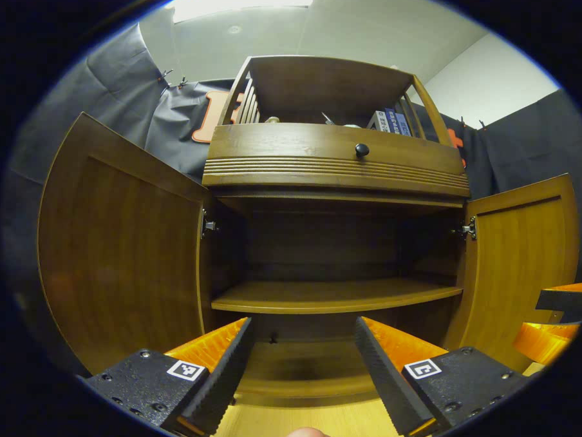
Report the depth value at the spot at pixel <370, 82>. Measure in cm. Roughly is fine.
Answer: 53 cm
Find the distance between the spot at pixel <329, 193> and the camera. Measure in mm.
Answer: 325 mm
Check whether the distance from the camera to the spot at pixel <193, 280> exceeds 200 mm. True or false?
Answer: True
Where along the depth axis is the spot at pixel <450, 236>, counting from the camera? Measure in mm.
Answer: 368 mm
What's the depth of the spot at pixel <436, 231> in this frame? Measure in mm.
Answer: 428 mm
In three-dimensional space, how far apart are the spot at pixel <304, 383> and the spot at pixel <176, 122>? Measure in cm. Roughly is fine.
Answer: 106 cm
